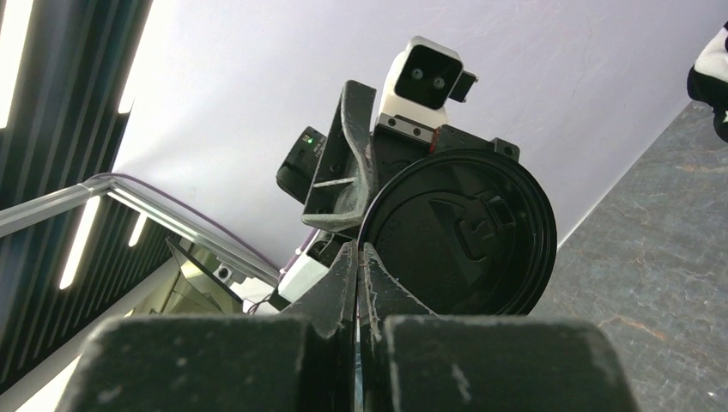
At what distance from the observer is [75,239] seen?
124.76 inches

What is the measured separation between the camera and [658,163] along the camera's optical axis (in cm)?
62.4

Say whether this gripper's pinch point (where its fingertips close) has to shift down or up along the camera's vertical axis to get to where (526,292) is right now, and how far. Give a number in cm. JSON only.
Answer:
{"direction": "down", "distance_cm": 2.2}

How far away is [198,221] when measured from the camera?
35.18 inches

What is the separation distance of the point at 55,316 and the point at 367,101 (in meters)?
4.39

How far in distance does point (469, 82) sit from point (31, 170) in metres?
2.95

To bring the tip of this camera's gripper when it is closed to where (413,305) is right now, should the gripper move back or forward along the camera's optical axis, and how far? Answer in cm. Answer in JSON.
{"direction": "back", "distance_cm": 6.6}

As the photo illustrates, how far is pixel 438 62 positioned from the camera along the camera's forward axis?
27.1cm

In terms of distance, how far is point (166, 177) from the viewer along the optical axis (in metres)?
0.87

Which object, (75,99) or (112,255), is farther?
(112,255)

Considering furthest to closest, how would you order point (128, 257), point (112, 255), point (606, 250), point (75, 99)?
point (128, 257) → point (112, 255) → point (75, 99) → point (606, 250)

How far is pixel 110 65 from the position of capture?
8.262 feet

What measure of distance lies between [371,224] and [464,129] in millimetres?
660

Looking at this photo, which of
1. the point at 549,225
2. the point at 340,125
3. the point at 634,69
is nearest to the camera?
the point at 549,225

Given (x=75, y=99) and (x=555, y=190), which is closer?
(x=555, y=190)

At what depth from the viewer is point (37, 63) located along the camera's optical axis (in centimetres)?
204.2

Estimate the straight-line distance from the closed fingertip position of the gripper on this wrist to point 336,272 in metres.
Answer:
0.04

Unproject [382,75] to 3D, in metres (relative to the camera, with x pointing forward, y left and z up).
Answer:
(0.743, -0.041, 0.265)

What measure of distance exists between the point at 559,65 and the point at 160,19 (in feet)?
2.59

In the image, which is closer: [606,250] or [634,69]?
[606,250]

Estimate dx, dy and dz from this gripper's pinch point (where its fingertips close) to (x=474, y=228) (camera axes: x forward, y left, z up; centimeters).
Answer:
(2.0, -5.3, 0.7)

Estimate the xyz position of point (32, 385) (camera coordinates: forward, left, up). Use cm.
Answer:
(336.2, 300.5, -162.6)

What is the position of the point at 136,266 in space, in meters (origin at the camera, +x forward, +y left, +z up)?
(4.455, 2.722, -0.715)

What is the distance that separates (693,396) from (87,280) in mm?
4497

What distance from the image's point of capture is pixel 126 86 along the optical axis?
2.74m

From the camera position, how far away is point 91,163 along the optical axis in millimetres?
2748

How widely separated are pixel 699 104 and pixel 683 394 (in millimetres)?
476
